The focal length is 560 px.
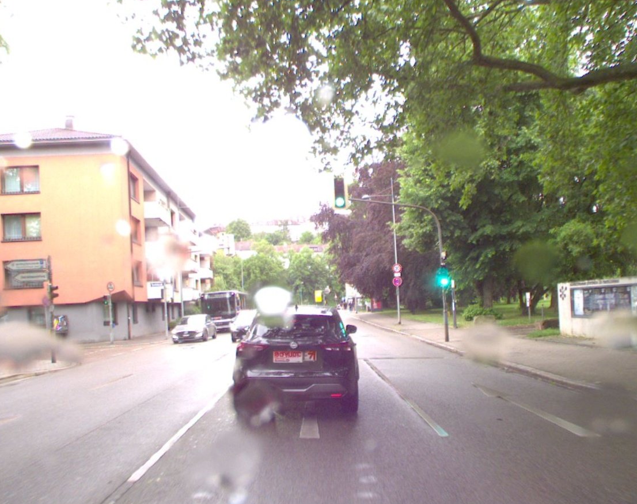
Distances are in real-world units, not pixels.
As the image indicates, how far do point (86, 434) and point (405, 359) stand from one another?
34.6ft

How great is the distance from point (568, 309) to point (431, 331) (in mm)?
9550

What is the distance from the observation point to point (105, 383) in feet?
41.5

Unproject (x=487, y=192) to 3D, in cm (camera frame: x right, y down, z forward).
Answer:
(950, -316, 3243)

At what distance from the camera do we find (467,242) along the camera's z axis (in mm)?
33793

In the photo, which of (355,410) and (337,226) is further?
(337,226)

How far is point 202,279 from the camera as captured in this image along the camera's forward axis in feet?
225

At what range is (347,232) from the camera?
63.2m

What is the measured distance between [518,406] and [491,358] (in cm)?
710

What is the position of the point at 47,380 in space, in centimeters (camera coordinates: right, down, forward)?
(-725, 340, 1440)

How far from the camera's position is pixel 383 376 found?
39.7 ft

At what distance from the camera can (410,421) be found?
741 cm

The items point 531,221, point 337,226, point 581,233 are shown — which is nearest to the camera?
point 581,233

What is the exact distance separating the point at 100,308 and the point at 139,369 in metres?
18.8

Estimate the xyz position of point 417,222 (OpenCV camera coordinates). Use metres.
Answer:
(5.49, -1.50, 31.69)

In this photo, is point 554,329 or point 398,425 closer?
point 398,425

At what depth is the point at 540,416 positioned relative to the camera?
24.8ft

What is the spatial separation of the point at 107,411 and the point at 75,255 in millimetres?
26451

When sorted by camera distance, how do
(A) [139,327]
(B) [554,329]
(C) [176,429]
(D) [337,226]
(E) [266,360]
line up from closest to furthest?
(C) [176,429], (E) [266,360], (B) [554,329], (A) [139,327], (D) [337,226]

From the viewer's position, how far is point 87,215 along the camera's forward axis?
3292 centimetres

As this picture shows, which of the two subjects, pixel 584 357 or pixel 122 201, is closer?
pixel 584 357

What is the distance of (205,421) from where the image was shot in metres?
7.44

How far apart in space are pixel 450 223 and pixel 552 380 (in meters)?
21.9
